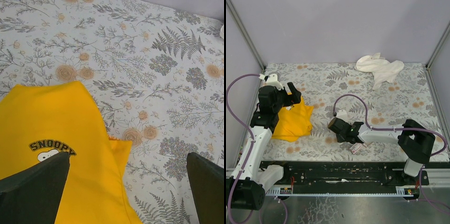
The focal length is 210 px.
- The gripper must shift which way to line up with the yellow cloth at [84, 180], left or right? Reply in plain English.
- With respect to the fingers, the yellow cloth at [84, 180] is located on the left.
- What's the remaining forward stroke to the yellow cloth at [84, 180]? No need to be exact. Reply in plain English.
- Along where the gripper points, the separation between its tips and the yellow cloth at [84, 180] is 0.05 m.
